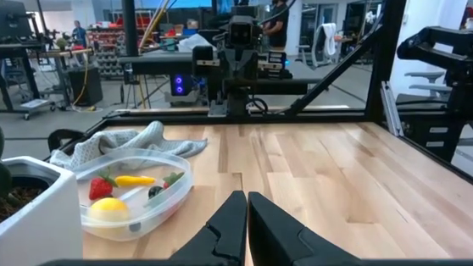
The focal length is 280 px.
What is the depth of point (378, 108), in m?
0.775
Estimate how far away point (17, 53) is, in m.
3.811
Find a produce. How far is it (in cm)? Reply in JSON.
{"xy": [123, 180], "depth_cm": 47.1}
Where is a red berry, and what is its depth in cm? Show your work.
Pixel: (101, 190)
Endpoints: (90, 188), (112, 188)
Size in the image = 112 − 90 = 22 px
Physical size ≈ 3.3 cm
Distance = focal length × physical size / size in the image = 280 × 3.3 / 22 = 42.0 cm
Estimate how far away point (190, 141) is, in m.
0.662
